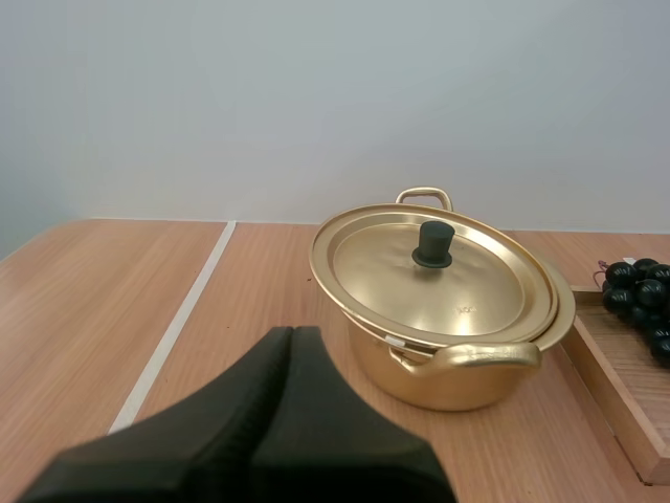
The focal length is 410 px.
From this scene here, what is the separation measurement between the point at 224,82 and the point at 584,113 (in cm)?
37.5

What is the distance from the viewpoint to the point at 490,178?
0.461 metres

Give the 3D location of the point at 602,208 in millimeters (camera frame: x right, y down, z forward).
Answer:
(306, -50, 475)

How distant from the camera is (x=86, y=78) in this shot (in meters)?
0.419

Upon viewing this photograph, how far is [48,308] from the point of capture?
0.354m

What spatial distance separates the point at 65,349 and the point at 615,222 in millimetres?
578

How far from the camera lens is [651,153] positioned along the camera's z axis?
440 mm

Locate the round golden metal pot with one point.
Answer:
(452, 378)

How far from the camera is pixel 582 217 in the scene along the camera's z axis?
48.2 centimetres

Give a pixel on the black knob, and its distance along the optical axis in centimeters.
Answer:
(431, 244), 27.3 centimeters

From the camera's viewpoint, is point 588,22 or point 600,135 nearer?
point 588,22

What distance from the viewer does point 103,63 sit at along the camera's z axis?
411mm

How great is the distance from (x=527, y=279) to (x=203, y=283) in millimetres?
284

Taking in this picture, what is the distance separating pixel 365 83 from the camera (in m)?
0.413

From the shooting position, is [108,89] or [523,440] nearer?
[523,440]

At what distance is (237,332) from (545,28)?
1.301 feet

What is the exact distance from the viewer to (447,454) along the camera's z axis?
0.797ft

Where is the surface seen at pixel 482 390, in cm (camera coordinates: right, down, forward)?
(8.4, 8.5, 24.5)

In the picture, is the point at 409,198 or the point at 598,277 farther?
the point at 409,198
